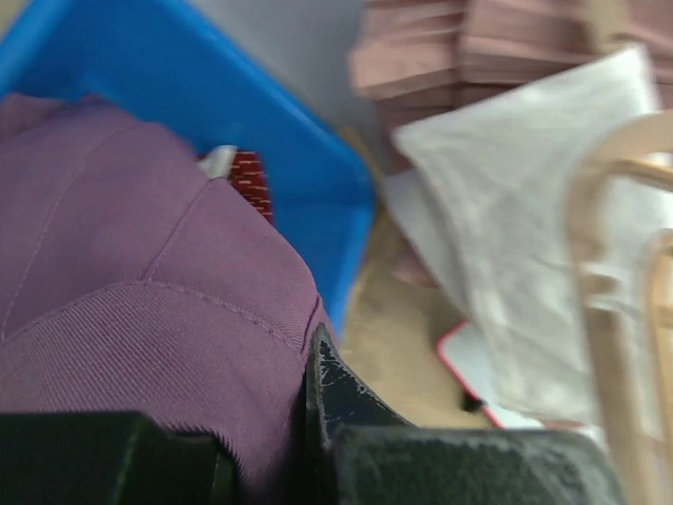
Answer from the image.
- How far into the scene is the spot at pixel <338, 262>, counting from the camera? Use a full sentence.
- From where the picture was taken, the spot at pixel <338, 262> is about 412 mm away.
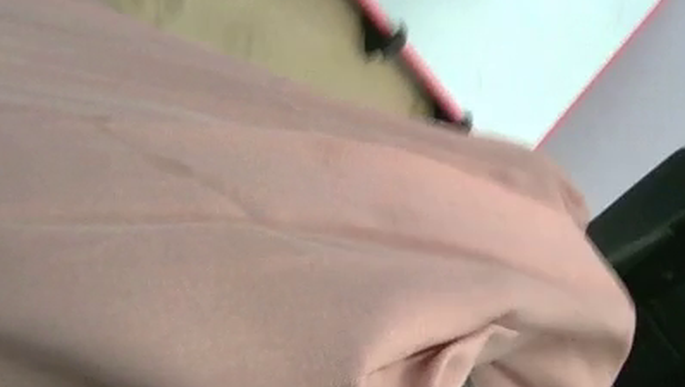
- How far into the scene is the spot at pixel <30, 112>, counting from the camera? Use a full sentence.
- From where the picture was taken, the spot at pixel <30, 112> is about 115 mm away.
